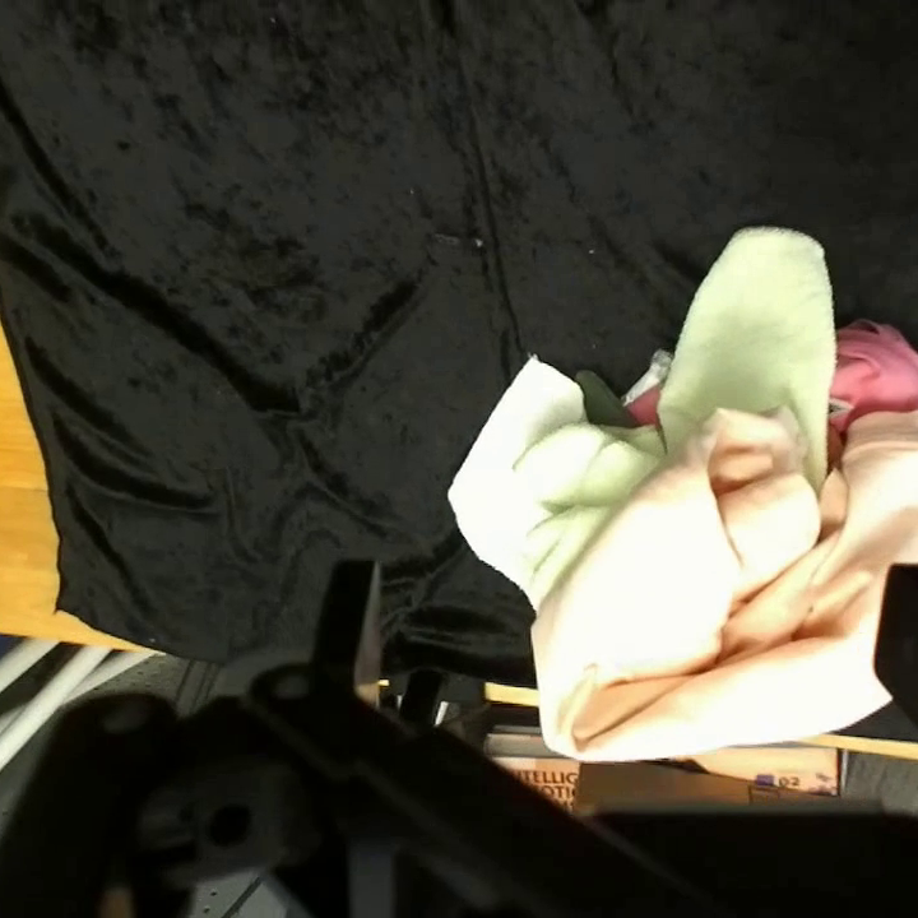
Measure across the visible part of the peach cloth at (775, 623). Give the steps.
Physical size ≈ 16.2 cm
Edges: (757, 416), (786, 739)
Apparent size = √((786 - 757)² + (739 - 416)²) = 324 px
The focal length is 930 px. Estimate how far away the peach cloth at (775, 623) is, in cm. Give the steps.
Distance = focal length · physical size / apparent size = 930 · 16.2 / 324 = 46.5 cm
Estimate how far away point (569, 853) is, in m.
0.079
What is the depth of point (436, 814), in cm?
8.5
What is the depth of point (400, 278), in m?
0.570
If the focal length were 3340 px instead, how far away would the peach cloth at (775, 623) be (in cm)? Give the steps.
Distance = focal length · physical size / apparent size = 3340 · 16.2 / 324 = 167.0 cm
